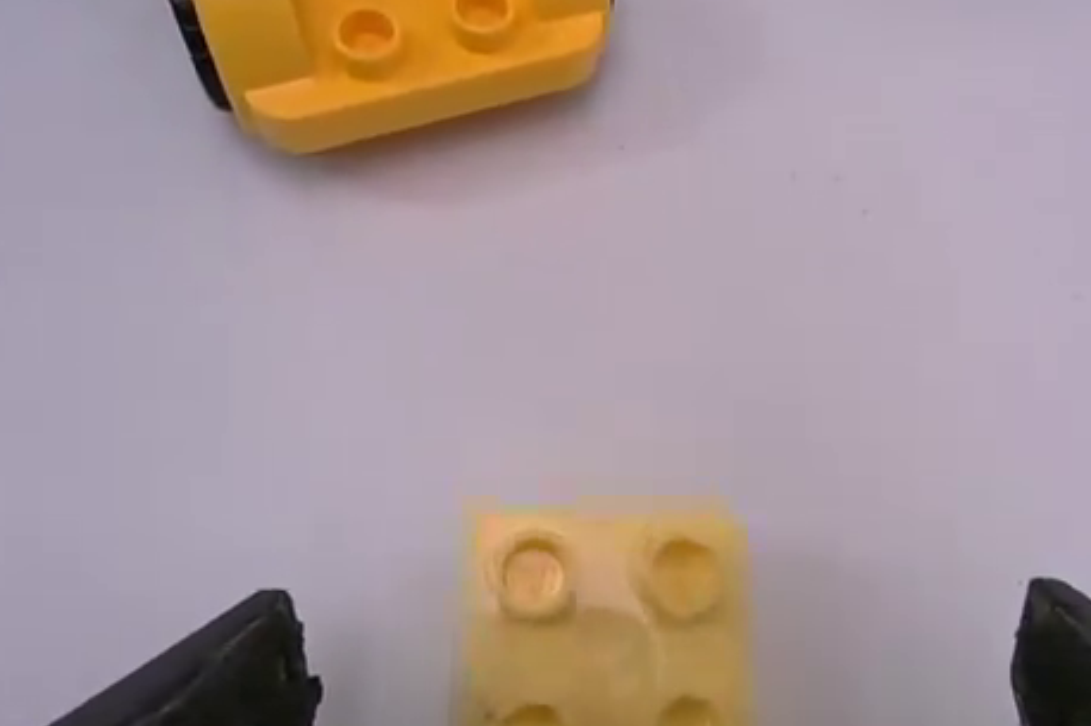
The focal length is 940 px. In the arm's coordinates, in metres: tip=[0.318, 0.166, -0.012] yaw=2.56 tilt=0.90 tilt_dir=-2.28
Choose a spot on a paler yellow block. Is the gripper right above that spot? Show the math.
Paler yellow block: pixel (601, 712)
Spot straight below the gripper: (654, 643)
Offset right in the image ≈ -0.006 m
Offset up in the image ≈ -0.006 m
Image right, in the arm's axes = (cos(yaw), sin(yaw)) = (cos(2.56), sin(2.56)) = (-0.836, 0.549)
Image up, in the arm's axes = (-sin(yaw), cos(yaw)) = (-0.549, -0.836)
Move = offset right × image right + offset up × image up = -0.006 × (-0.836, 0.549) + (-0.006) × (-0.549, -0.836) = (0.008, 0.002) m
Goal = tip + move = (0.318, 0.166) + (0.008, 0.002) = (0.326, 0.168) m
Distance to move = √(0.008² + 0.002²) = 0.008 m
Lined up (within 0.02 m)? 0.008 < 0.02, so yes
